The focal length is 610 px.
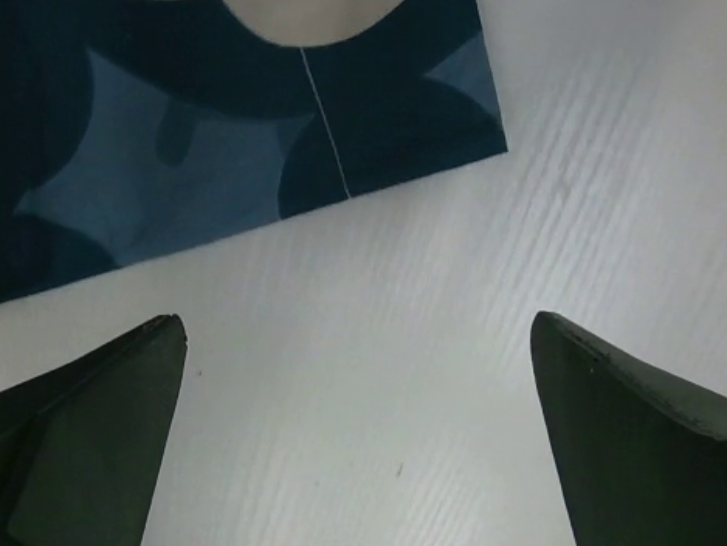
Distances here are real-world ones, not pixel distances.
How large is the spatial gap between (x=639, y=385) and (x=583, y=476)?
1.13 inches

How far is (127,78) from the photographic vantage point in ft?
0.552

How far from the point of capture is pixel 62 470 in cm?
9.0

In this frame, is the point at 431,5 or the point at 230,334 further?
the point at 230,334

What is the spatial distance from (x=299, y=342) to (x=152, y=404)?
84 millimetres

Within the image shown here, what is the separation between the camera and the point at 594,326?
20.4cm

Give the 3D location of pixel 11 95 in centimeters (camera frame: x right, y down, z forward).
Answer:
(-10.2, -5.1, 17.0)

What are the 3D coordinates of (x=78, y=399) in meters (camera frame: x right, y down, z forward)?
(-0.045, 0.020, 0.095)

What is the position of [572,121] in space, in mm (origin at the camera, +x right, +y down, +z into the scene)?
(60, -44, 174)

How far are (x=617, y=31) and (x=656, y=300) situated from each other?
87 millimetres

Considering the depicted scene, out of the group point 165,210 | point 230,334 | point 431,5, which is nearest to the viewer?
point 431,5

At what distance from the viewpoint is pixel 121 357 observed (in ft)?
0.371

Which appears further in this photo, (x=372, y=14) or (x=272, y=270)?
(x=272, y=270)

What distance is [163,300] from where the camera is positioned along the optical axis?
7.89 inches

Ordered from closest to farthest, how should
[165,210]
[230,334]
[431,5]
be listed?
[431,5]
[165,210]
[230,334]

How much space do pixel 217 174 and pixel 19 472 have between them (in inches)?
4.58

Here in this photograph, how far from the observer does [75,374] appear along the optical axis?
4.07 inches

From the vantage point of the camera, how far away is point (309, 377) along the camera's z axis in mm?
214

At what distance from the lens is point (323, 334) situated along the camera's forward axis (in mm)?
206

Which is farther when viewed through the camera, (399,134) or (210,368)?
(210,368)

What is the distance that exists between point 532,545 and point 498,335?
4.06 inches

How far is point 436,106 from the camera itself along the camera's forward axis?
17.2cm

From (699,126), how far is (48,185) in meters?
0.195
